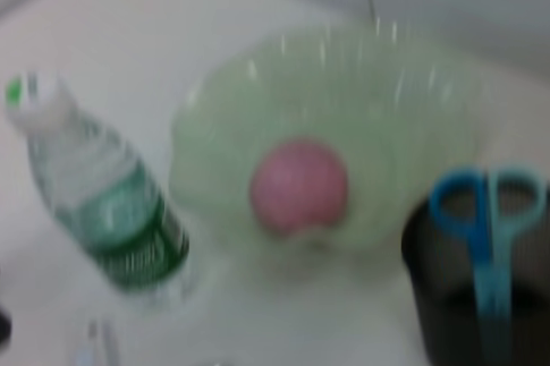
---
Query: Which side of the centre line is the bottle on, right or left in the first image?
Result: left
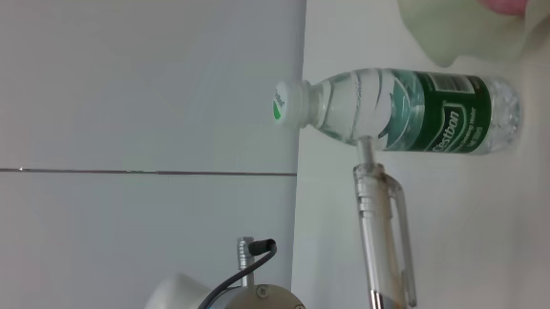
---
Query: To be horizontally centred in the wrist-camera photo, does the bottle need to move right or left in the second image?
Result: left
